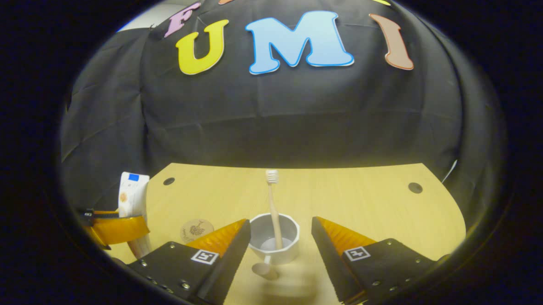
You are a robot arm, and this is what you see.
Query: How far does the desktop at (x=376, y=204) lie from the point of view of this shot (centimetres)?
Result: 27 centimetres.
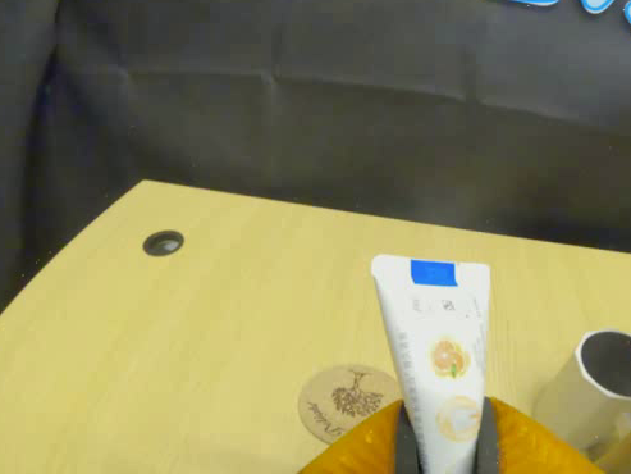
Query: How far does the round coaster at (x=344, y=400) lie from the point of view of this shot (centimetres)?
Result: 35 centimetres.
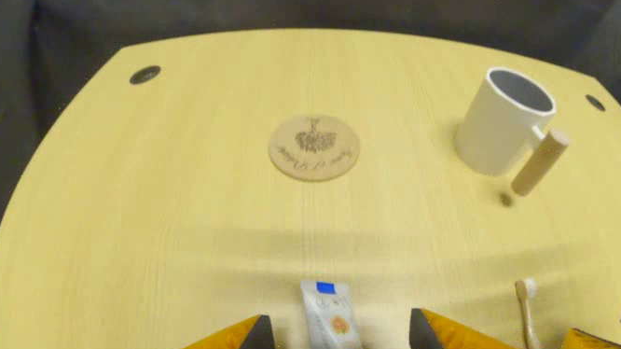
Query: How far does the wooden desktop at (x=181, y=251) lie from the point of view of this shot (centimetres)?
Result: 25 centimetres.
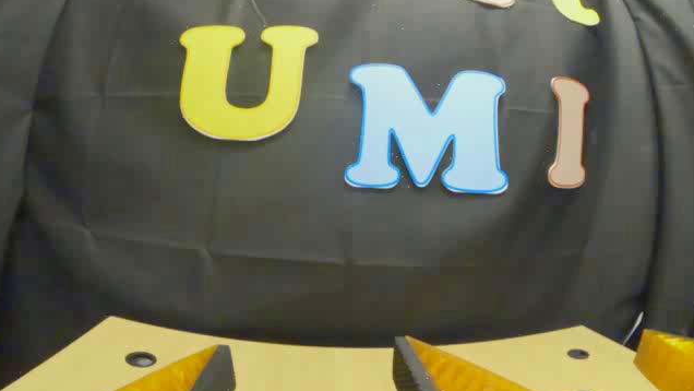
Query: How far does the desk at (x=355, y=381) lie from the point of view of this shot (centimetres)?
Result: 56 centimetres.
